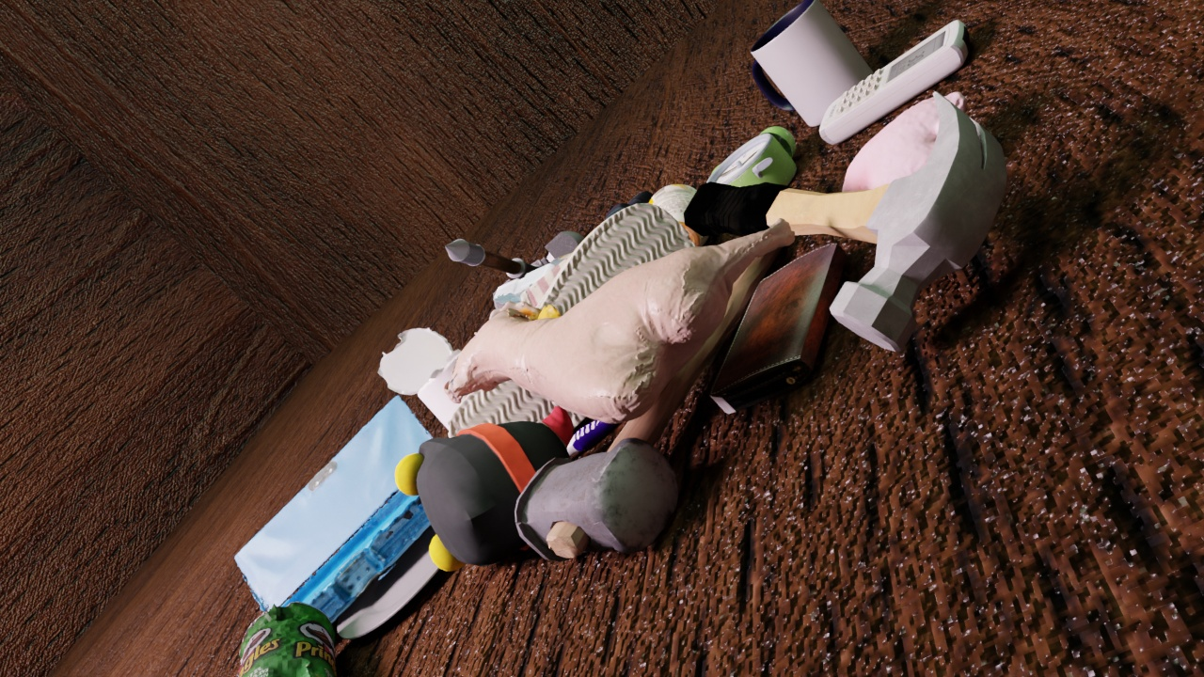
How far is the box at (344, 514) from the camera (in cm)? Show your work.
Opposite edges: (424, 427), (254, 599)
Real size parallel to the image plane ≈ 22.4 cm
Size in the image = √((424 - 254)² + (599 - 427)²) = 242 px
Focal length ≈ 860 px
Depth = focal length × real size / size in the image = 860 × 22.4 / 242 = 79.6 cm
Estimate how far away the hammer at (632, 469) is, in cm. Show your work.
Opposite edges: (516, 507), (776, 253)
Real size parallel to the image plane ≈ 24.7 cm
Size in the image = √((776 - 516)² + (507 - 253)²) = 363 px
Depth = focal length × real size / size in the image = 860 × 24.7 / 363 = 58.5 cm
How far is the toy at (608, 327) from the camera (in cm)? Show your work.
Opposite edges: (460, 352), (794, 239)
Real size parallel to the image plane ≈ 23.6 cm
Size in the image = √((794 - 460)² + (352 - 239)²) = 353 px
Depth = focal length × real size / size in the image = 860 × 23.6 / 353 = 57.5 cm
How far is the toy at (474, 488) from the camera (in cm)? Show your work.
Opposite edges: (397, 486), (573, 428)
Real size parallel to the image plane ≈ 12.9 cm
Size in the image = √((573 - 397)² + (486 - 428)²) = 185 px
Depth = focal length × real size / size in the image = 860 × 12.9 / 185 = 60.0 cm
